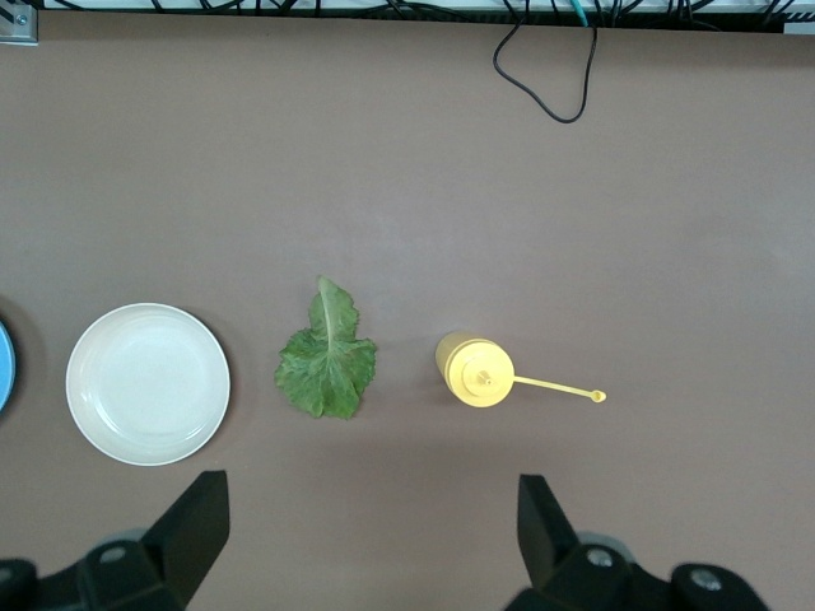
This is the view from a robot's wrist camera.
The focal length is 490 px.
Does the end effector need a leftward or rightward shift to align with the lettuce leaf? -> Left.
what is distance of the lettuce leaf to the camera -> 60.0 cm.
